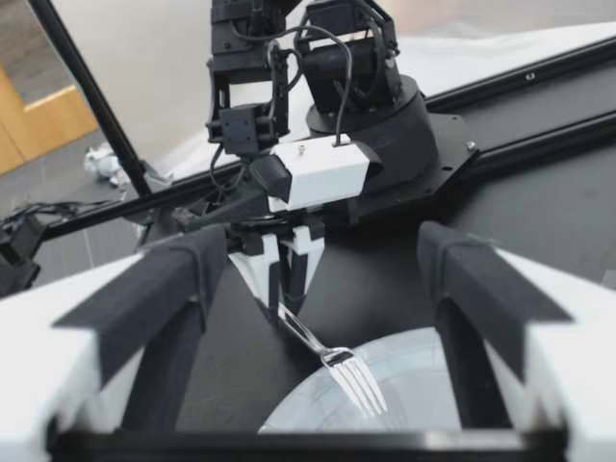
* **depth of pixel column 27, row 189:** 313.8 cm
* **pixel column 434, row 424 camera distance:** 40.4 cm
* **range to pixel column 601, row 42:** 73.9 cm
